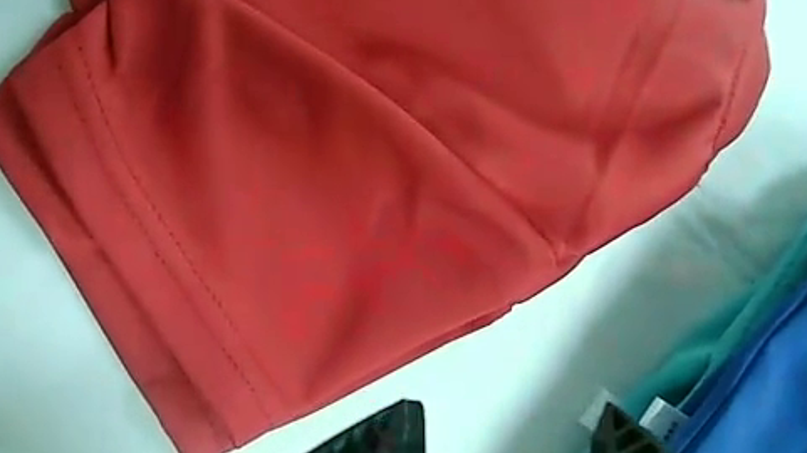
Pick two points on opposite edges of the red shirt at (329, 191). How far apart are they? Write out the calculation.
Physical span ≈ 17.7 cm
Opposite edges: (19, 191), (685, 191)
Span in the image = 685 − 19 = 666 px
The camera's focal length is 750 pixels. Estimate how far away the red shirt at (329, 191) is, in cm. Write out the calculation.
Depth = focal length × physical span ÷ span in the image = 750 × 17.7 ÷ 666 = 19.9 cm
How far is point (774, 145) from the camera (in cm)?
23.5
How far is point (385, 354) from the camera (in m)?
0.211
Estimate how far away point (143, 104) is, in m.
0.190
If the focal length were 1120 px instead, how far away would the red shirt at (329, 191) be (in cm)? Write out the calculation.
Depth = focal length × physical span ÷ span in the image = 1120 × 17.7 ÷ 666 = 29.8 cm
